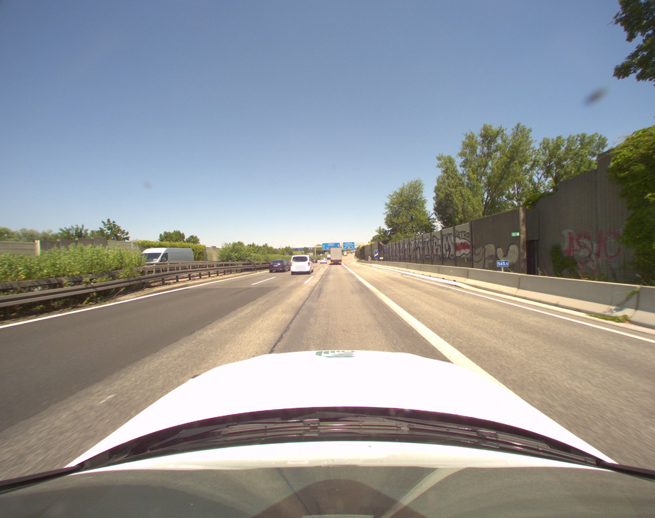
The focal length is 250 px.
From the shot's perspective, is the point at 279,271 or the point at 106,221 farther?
the point at 106,221

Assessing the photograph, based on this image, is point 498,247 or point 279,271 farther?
point 279,271

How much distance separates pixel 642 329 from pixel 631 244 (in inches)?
125

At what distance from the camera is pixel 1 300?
23.2 ft

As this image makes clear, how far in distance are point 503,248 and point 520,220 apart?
62.5 inches

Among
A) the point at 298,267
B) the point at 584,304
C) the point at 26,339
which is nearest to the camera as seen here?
the point at 26,339

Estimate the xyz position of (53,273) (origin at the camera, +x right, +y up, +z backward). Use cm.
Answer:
(-980, -55, -863)

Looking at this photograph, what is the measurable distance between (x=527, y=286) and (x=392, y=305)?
198 inches

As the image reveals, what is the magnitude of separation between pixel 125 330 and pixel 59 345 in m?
1.08

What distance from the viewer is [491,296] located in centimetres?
937

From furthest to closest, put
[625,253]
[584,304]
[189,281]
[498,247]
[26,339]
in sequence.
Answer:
[189,281], [498,247], [625,253], [584,304], [26,339]

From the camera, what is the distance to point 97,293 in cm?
998

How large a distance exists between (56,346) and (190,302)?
15.3ft

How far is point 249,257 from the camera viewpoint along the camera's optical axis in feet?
91.6

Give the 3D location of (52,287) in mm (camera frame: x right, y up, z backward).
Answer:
(-10083, -1065, -8843)

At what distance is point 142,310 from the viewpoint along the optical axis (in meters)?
7.99

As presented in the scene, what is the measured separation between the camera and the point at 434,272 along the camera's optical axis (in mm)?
16799

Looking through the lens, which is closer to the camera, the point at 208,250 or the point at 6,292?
the point at 6,292

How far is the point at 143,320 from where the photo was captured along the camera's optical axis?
674cm

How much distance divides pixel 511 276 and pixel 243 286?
43.1 ft

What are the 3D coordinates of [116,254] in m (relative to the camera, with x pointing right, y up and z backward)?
(-9.80, 0.13, -11.15)

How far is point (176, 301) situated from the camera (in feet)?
32.0

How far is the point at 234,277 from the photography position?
71.9 feet
